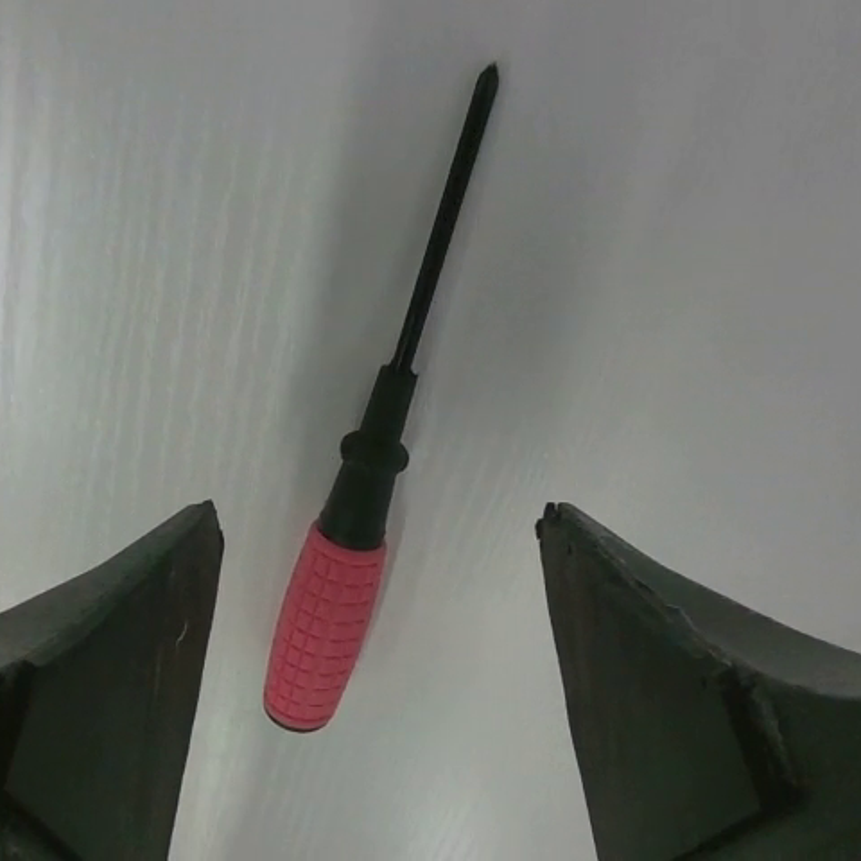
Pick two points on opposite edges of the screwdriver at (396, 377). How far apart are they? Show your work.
Actual span ≈ 16.3 cm
Edges: (291, 728), (490, 65)
Span in pixels = √((490 - 291)² + (728 - 65)²) = 692 px
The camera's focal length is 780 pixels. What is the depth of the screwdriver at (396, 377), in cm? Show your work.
Depth = focal length · actual span / span in pixels = 780 · 16.3 / 692 = 18.4 cm
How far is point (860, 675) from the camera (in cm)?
6.9
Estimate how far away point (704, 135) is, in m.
0.17
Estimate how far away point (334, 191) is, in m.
0.17
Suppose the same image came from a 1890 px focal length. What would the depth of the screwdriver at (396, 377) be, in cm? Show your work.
Depth = focal length · actual span / span in pixels = 1890 · 16.3 / 692 = 44.5 cm
